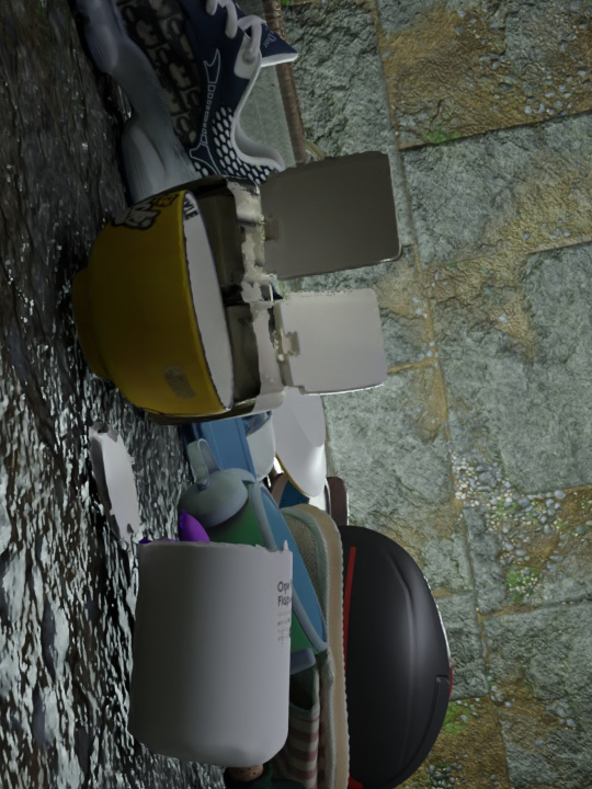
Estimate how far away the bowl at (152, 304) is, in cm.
52.7
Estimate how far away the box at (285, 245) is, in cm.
61.3
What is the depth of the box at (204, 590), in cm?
49.1
